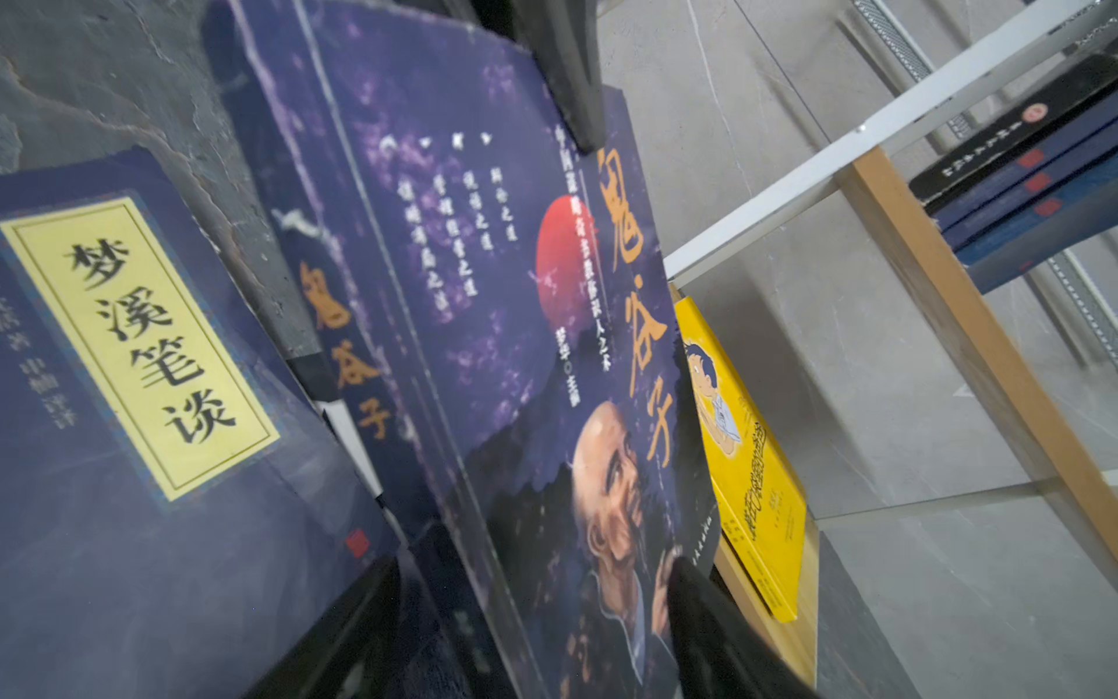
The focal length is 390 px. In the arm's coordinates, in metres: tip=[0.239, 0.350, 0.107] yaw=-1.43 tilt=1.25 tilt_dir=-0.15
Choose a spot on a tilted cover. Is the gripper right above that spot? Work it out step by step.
Tilted cover: pixel (515, 362)
Where the gripper would land: (540, 573)
Gap right in the picture: about -0.036 m
Gap up in the picture: about 0.023 m
Picture right, in the arm's axes = (cos(yaw), sin(yaw)) = (cos(-1.43), sin(-1.43)) = (0.140, -0.990)
Picture up, in the arm's axes = (-sin(yaw), cos(yaw)) = (0.990, 0.140)
Move = gap right * picture right + gap up * picture up = -0.036 * (0.140, -0.990) + 0.023 * (0.990, 0.140) = (0.018, 0.039) m
Goal = tip + move = (0.239, 0.350) + (0.018, 0.039) = (0.257, 0.389) m
Length of the move = sqrt(0.018^2 + 0.039^2) = 0.043 m
Lined up (within 0.02 m)? 0.043 >= 0.02, so no
